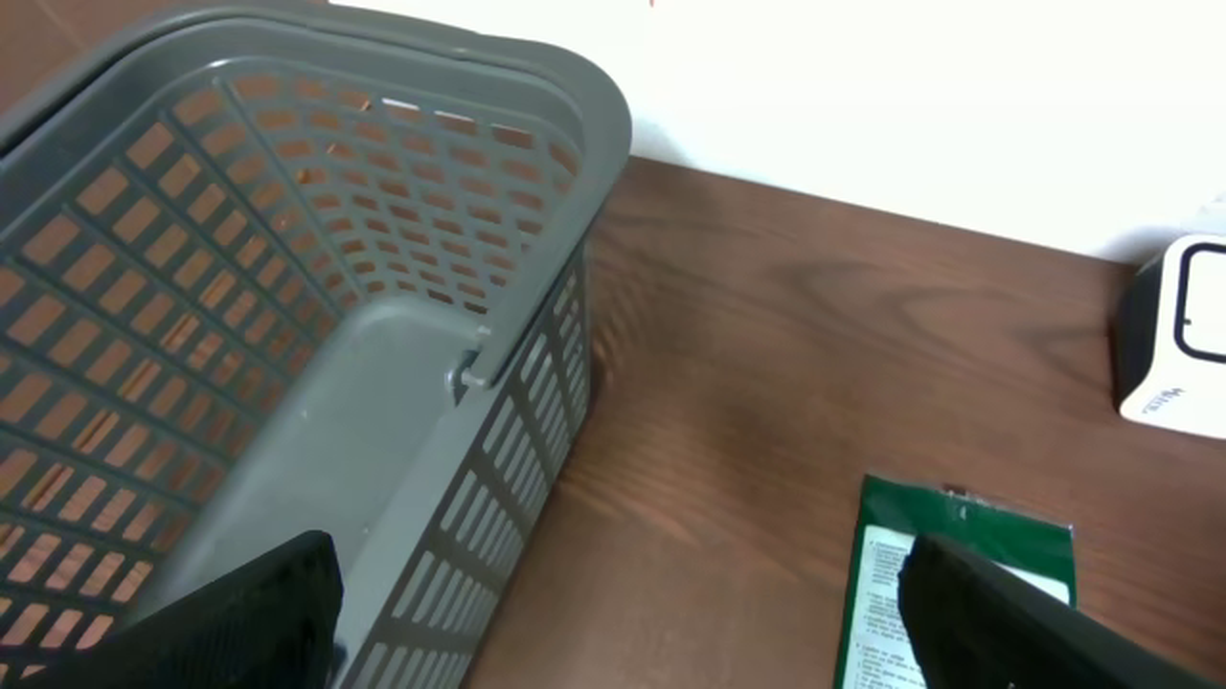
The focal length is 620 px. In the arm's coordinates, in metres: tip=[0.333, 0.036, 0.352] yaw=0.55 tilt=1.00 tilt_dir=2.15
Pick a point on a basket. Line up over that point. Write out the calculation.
Basket: at (479, 115)
Going straight down, the gripper lands at: (644, 683)
Offset right in the image ≈ -0.078 m
Offset up in the image ≈ 0.250 m
Image right, in the arm's axes = (cos(yaw), sin(yaw)) = (cos(0.55), sin(0.55)) = (0.853, 0.523)
Image up, in the arm's axes = (-sin(yaw), cos(yaw)) = (-0.523, 0.853)
Move = offset right × image right + offset up × image up = -0.078 × (0.853, 0.523) + 0.250 × (-0.523, 0.853) = (-0.197, 0.172) m
New position = tip + move = (0.333, 0.036) + (-0.197, 0.172) = (0.136, 0.208) m
Length of the move = √((-0.197)² + 0.172²) = 0.262 m
Already lined up (within 0.02 m)? 0.262 ≥ 0.02, so no
